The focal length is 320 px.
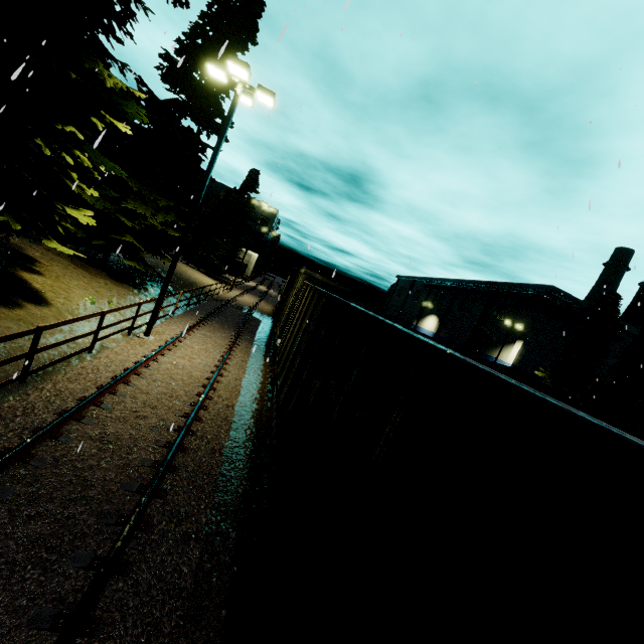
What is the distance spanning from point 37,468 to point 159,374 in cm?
477

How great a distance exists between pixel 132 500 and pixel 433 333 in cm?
6076

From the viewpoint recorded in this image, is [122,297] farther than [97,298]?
Yes

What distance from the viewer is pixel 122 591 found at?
12.9 feet

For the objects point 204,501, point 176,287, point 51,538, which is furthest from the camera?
point 176,287

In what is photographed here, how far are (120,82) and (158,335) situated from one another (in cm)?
855

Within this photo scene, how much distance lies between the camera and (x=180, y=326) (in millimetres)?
15273

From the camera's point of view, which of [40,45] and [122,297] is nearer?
[40,45]

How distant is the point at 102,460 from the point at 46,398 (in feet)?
7.39

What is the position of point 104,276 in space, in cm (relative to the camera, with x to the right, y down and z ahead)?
(-1069, -225, 1580)

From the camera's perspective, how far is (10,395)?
6.52 metres

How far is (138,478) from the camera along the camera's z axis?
18.7 feet

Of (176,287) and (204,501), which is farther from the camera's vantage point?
(176,287)

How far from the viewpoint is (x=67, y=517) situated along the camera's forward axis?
4.54 meters

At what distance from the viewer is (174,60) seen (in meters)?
15.3

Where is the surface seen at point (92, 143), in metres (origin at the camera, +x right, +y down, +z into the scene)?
(-11.05, -8.58, 15.48)

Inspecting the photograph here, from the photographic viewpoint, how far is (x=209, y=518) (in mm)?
5609

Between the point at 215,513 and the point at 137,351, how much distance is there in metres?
6.92

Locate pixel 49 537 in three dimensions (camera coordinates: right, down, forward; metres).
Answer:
(-3.54, 2.81, 4.19)

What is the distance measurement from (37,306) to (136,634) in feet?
31.4

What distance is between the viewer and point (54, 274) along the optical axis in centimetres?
1252

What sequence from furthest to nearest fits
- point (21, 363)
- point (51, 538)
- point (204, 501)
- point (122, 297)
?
1. point (122, 297)
2. point (21, 363)
3. point (204, 501)
4. point (51, 538)

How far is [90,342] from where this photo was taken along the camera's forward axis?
9945mm
